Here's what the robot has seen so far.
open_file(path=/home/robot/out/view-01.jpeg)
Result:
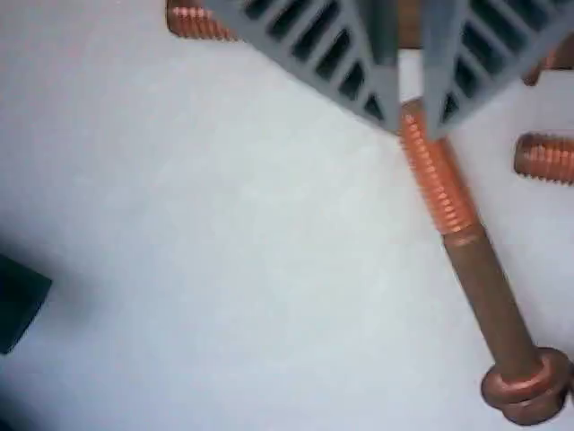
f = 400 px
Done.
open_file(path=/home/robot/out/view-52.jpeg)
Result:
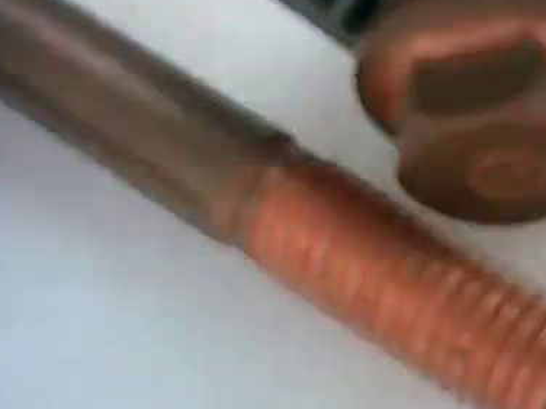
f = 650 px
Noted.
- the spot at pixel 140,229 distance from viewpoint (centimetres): 13.4
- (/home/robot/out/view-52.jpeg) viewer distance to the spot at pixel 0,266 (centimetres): 13.9
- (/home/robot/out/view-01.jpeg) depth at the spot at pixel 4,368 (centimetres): 17.3
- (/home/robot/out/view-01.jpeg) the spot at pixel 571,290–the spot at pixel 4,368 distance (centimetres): 24.2
